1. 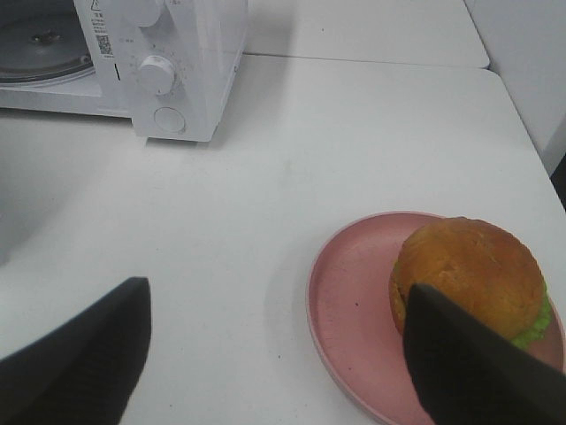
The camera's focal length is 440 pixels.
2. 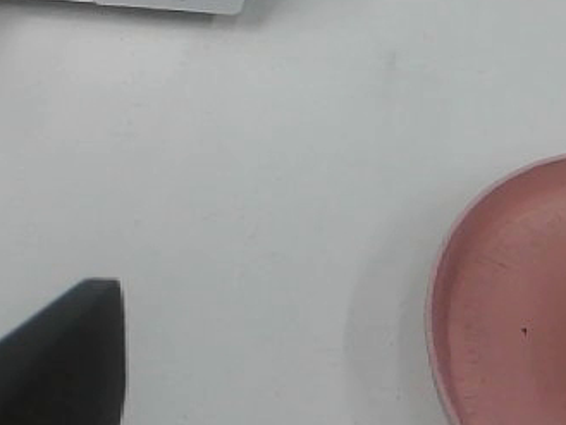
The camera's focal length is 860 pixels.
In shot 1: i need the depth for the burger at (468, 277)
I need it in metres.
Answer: 0.30
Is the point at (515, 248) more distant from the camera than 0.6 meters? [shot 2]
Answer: No
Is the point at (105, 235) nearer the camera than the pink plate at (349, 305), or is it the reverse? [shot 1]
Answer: pink plate at (349, 305)
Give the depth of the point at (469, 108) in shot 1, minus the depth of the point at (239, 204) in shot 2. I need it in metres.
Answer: 0.15
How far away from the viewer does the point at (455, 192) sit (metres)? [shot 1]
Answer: 0.50
